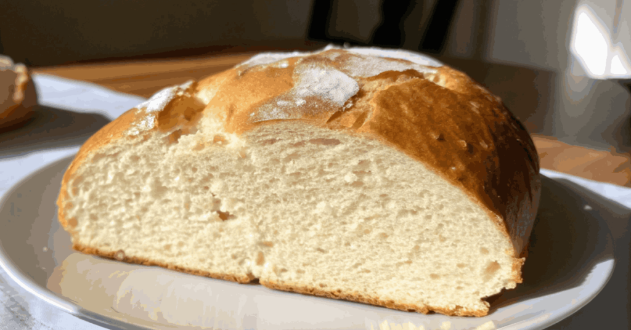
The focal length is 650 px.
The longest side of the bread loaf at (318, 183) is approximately 19.0 cm.
